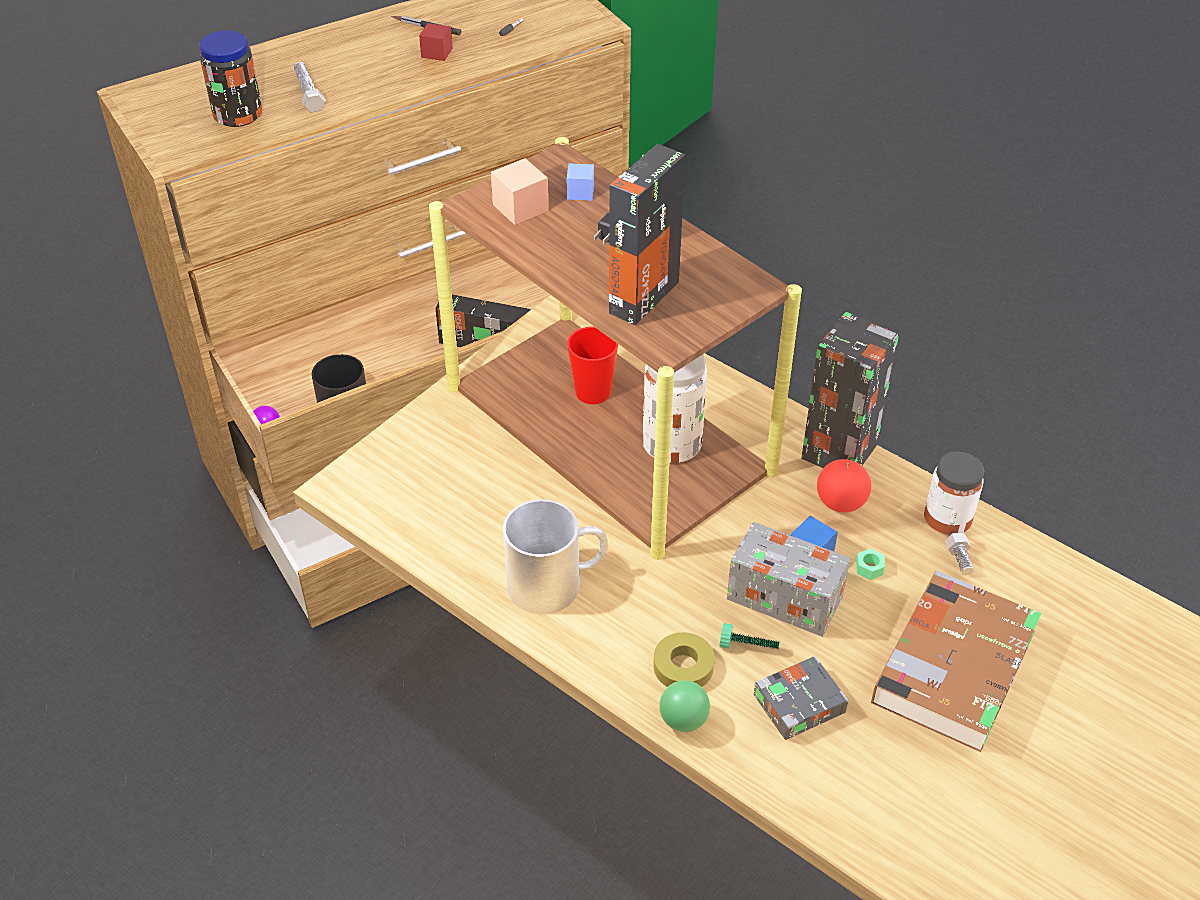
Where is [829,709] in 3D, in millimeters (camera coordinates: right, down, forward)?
(256, 289, 1613)

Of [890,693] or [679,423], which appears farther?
[679,423]

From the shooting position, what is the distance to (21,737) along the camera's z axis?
244.9 cm

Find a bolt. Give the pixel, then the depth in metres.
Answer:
[960,551], 1.778 metres

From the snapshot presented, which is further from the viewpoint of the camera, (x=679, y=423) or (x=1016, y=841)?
(x=679, y=423)

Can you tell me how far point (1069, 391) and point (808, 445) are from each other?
1355 mm

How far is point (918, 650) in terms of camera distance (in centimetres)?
165.6

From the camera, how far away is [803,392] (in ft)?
9.95

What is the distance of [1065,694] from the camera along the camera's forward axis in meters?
1.66

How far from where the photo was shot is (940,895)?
148.5cm

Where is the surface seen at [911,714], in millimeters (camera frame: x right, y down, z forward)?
(350, 297, 1626)

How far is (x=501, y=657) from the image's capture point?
256.3 centimetres

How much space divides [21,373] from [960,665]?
2211mm

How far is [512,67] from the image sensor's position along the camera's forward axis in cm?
234.1

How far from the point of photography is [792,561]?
1695 mm

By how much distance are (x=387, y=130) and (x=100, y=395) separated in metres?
1.10

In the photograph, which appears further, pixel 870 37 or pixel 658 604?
pixel 870 37

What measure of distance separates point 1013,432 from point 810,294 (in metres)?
0.57
